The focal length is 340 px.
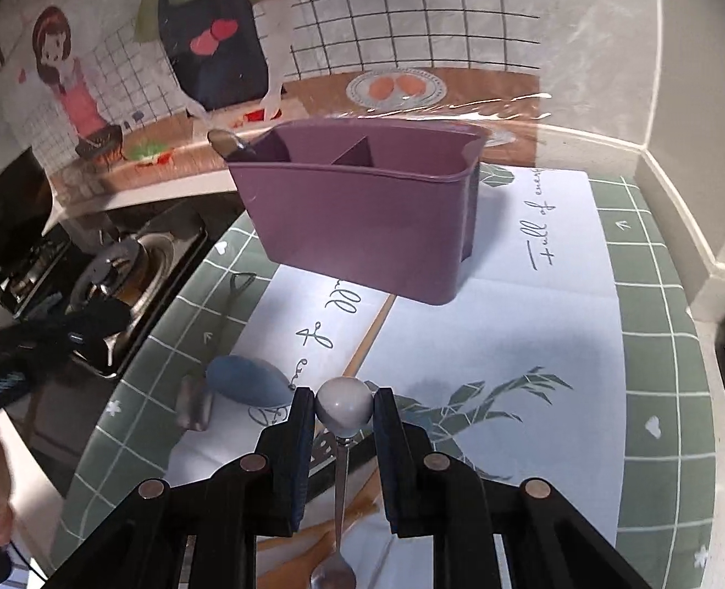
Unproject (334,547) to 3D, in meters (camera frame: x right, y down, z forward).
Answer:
(-0.014, 0.141, 0.149)

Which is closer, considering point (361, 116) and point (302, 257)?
point (302, 257)

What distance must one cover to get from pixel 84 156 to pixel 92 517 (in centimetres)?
76.5

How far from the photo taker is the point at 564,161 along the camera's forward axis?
1.064ft

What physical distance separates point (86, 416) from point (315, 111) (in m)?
0.44

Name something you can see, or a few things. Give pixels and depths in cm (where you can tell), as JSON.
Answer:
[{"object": "wooden spoon", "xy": [289, 580], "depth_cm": 13.7}, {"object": "small metal spoon", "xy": [341, 492]}, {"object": "dark-handled metal utensil", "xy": [217, 333], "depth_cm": 26.5}, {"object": "wooden chopstick", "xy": [372, 330], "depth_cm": 24.8}, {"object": "purple utensil caddy", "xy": [366, 217], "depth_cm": 21.6}, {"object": "blue spoon", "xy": [246, 379], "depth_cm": 21.4}]

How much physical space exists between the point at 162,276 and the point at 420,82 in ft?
1.18

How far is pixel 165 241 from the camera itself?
0.37 meters

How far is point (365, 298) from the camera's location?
0.878 feet

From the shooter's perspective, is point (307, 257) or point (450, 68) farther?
point (450, 68)

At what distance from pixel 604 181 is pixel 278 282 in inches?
14.58

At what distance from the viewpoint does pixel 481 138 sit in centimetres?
20.4

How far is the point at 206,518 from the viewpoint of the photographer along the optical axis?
5.3 centimetres

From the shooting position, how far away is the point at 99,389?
0.791 ft

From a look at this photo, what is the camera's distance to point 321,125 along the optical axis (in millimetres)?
263

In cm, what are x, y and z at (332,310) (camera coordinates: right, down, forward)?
(-2.4, 1.3, 26.5)

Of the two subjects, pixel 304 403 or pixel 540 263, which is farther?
pixel 540 263

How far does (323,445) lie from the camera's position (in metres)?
0.20
